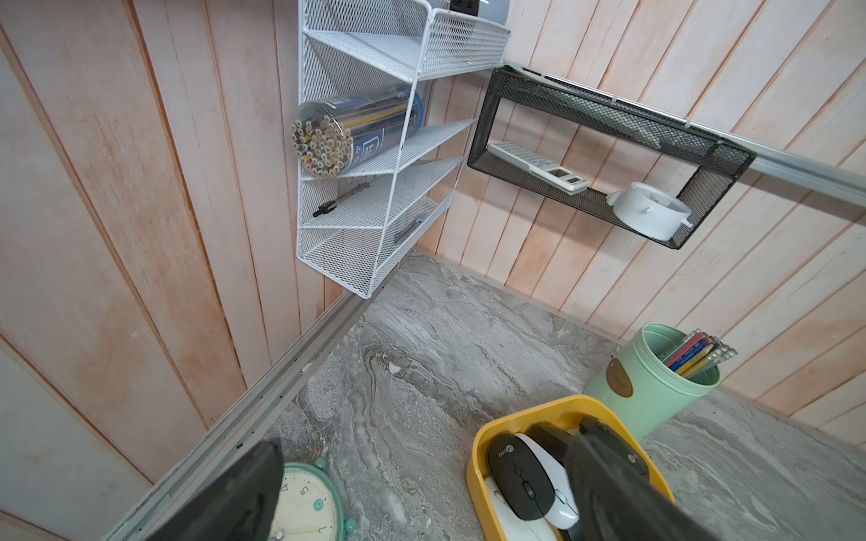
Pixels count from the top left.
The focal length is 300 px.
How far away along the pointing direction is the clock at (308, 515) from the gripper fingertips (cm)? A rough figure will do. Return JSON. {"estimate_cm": 12}
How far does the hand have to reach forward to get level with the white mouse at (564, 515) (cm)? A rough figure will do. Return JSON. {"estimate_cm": 13}
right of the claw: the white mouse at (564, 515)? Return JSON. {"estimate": true}
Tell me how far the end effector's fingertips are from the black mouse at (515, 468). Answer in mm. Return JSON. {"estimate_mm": 349}
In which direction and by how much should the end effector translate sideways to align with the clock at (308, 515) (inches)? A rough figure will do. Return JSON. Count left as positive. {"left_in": 5}
